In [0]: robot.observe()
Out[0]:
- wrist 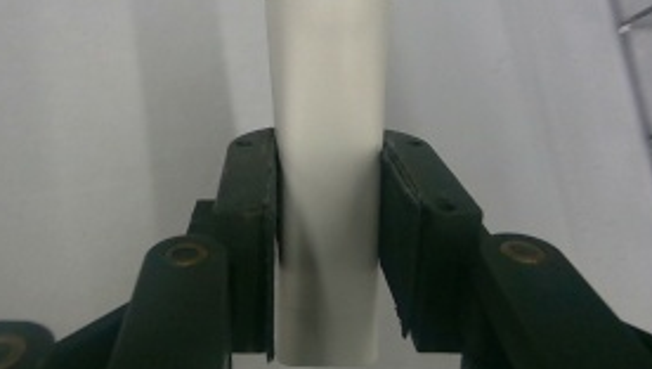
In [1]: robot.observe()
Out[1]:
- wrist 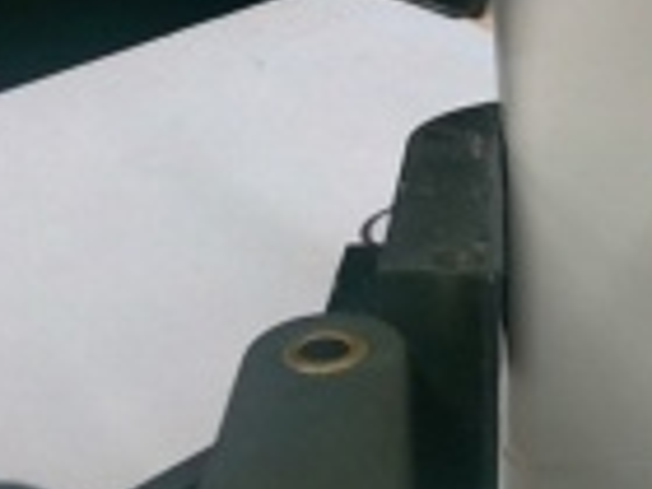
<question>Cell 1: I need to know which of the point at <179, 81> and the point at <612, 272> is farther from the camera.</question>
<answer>point at <179, 81></answer>
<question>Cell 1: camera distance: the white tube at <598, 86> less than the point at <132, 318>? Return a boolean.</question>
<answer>true</answer>
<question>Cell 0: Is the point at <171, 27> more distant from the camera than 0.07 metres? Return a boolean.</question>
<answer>true</answer>
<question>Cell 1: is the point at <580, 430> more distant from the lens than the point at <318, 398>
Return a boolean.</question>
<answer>true</answer>
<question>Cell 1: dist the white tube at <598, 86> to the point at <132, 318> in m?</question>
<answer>0.294</answer>
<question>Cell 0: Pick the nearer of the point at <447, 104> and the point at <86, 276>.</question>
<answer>point at <86, 276></answer>
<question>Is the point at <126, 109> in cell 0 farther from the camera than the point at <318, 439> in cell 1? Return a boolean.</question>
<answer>true</answer>
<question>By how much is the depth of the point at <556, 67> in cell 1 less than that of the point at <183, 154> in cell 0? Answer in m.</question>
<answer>0.076</answer>
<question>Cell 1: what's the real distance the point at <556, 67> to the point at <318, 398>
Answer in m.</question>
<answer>0.034</answer>
